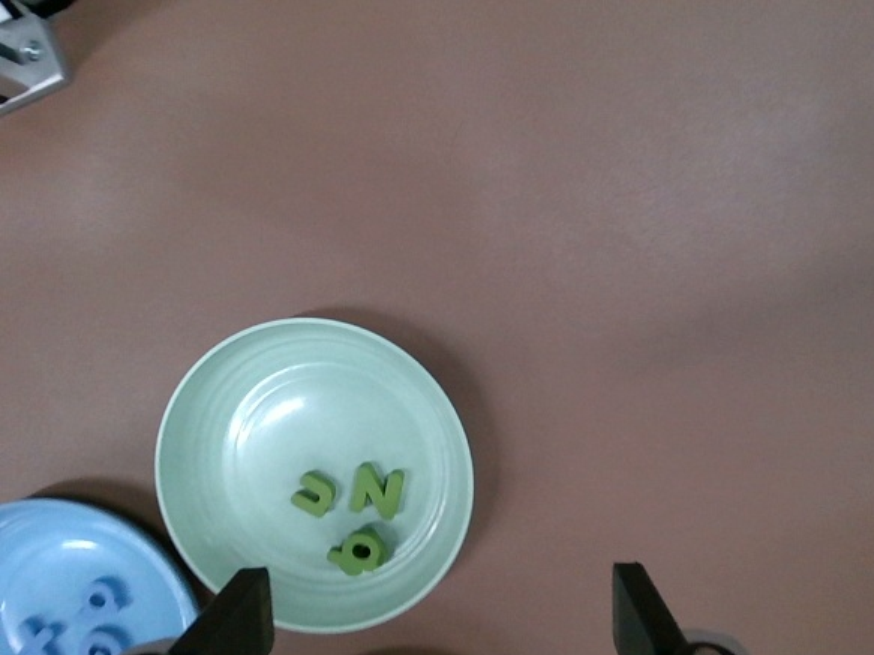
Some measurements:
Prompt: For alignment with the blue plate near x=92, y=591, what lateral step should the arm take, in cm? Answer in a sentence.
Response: Laterally, the blue plate near x=92, y=591 lies away from the gripper tips by 25.2 cm left.

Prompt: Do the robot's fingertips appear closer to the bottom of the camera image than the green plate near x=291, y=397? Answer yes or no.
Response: Yes.

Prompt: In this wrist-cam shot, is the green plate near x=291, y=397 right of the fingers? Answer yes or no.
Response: no

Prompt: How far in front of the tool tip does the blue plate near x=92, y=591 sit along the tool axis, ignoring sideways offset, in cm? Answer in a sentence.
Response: The axial distance from the jaws to the blue plate near x=92, y=591 is 21.6 cm.

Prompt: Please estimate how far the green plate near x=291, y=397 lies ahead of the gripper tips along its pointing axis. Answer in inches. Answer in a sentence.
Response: The approach depth from the fingertips to the green plate near x=291, y=397 is about 8.3 in.

